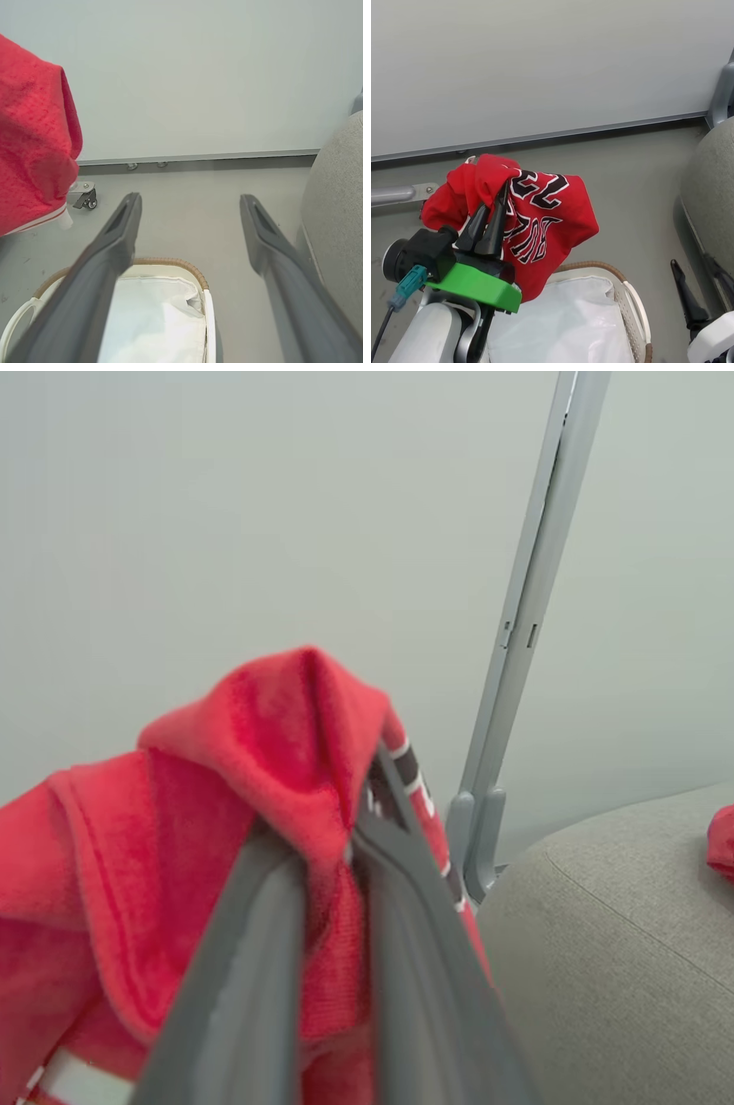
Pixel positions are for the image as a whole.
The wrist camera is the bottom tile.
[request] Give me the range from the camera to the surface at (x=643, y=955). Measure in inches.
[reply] 19.3 inches
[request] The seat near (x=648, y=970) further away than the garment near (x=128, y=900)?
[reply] yes
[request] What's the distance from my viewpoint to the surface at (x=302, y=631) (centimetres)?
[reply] 62.4 centimetres
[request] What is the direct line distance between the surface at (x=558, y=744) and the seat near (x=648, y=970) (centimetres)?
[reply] 51.3 centimetres
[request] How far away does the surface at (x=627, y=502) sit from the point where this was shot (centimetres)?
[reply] 81.2 centimetres
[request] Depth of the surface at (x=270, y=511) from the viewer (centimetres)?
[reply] 55.0 centimetres
